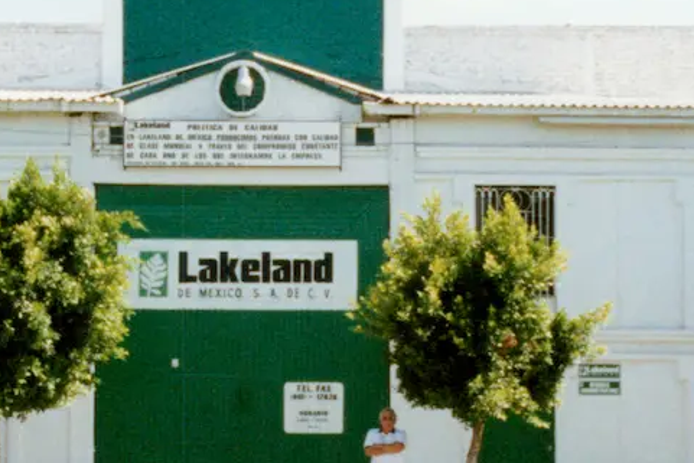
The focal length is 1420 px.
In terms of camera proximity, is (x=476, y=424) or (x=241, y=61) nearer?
(x=476, y=424)

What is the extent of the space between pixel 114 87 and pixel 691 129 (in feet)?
27.8

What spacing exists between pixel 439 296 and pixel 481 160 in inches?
159

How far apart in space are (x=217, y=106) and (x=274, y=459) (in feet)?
16.8

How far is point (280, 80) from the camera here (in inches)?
814

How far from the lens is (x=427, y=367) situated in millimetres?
17066

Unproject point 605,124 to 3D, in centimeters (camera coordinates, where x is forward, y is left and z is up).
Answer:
(2043, -374, 155)

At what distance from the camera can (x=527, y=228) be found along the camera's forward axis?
1781 centimetres

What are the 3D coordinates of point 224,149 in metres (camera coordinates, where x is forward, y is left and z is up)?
(20.56, 1.74, 1.17)

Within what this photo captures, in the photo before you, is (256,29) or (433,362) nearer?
(433,362)

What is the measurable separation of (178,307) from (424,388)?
472cm

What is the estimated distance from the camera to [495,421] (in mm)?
20171

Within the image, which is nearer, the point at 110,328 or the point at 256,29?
the point at 110,328

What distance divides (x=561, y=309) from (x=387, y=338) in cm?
248

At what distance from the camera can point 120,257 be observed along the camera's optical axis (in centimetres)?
1826

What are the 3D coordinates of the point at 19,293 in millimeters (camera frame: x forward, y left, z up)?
(17000, 3816, -728)

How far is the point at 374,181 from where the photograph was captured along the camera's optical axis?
20.5 m

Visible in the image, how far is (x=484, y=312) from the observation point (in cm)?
1705

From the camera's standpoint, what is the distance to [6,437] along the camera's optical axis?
67.1ft

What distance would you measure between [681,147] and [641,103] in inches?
38.4

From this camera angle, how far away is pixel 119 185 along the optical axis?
20736 millimetres
